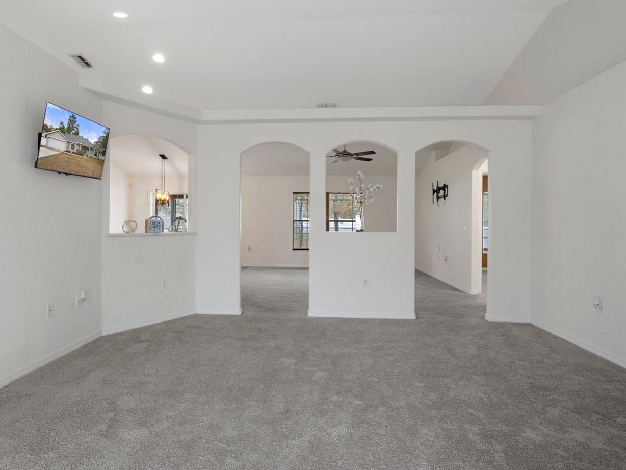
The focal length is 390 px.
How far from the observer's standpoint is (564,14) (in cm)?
397

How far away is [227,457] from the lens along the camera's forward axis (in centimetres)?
202

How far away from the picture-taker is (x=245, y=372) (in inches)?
126

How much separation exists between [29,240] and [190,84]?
332cm

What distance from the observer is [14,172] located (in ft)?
9.51

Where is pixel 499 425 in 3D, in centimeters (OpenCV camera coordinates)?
(113, 116, 247)

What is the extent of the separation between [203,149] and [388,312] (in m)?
3.27

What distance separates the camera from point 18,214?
2.93 metres

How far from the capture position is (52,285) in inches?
131

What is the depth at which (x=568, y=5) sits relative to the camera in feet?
12.8

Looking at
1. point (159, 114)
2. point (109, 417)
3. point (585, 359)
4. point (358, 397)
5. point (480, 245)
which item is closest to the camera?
point (109, 417)

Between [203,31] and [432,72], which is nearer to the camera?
[203,31]

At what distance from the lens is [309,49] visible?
4.73 m

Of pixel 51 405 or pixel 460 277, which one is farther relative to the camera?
pixel 460 277

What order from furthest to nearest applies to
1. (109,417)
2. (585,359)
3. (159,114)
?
(159,114)
(585,359)
(109,417)

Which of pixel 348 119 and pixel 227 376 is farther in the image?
pixel 348 119

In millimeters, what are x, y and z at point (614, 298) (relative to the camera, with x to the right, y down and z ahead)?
(2728, 579, 3763)

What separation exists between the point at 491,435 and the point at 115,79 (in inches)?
232

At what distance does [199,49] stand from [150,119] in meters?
1.04

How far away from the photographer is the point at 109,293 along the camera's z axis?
4.15m

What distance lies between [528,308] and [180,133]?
4952 millimetres

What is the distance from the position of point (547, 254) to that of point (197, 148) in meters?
4.52

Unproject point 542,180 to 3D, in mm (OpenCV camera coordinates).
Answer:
(2716, -652, 4838)
